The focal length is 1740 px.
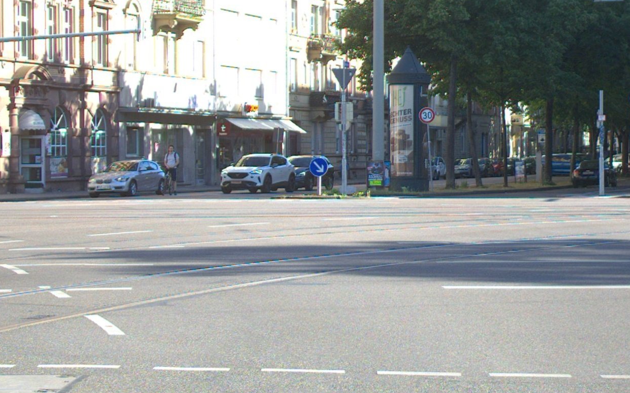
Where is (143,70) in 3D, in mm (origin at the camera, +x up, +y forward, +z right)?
(5560, 77625, -7626)

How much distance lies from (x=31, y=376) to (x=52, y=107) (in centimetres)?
6035

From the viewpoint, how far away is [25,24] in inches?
2671

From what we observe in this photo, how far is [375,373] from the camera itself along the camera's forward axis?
35.8 feet

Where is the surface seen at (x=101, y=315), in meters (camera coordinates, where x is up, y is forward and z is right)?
(-0.96, 14.23, -1.73)

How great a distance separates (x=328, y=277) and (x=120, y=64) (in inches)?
2299

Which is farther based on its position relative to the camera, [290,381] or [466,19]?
[466,19]

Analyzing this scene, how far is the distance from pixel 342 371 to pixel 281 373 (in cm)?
42

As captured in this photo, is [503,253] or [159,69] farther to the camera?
[159,69]

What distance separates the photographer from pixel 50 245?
23740mm

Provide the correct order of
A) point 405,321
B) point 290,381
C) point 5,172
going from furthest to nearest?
point 5,172
point 405,321
point 290,381

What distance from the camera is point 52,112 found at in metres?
69.0

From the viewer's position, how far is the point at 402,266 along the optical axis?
63.6 ft

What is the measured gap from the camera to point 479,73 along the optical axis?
7407cm

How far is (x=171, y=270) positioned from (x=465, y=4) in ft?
159

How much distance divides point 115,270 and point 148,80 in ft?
195

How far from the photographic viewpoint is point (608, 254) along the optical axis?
21.6 metres

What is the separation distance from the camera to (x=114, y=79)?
74.8m

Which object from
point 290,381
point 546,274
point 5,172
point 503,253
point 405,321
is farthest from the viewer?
point 5,172

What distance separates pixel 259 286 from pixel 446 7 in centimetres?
5003

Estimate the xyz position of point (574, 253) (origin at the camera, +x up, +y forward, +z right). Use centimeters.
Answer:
(-71, 2171, 325)

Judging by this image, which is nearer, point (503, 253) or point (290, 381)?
point (290, 381)

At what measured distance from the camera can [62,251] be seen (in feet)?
73.6
